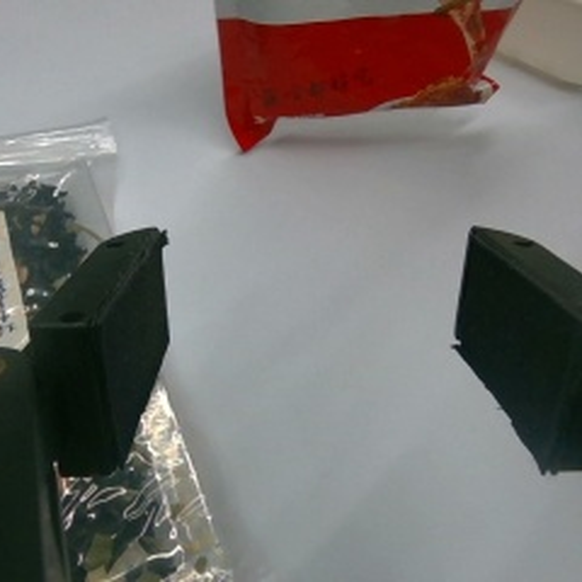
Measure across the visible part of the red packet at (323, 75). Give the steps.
True size ≈ 12.9 cm
Edge pixels: (224, 75), (481, 75)
Size in pixels = 481 − 224 = 257 px
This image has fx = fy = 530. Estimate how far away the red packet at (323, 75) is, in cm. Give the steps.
Depth = focal length × true size / size in pixels = 530 × 12.9 / 257 = 26.6 cm
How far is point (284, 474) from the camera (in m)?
0.173
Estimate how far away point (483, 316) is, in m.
0.100
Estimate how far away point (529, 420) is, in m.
0.087
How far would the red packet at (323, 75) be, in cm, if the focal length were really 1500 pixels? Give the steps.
Depth = focal length × true size / size in pixels = 1500 × 12.9 / 257 = 75.3 cm
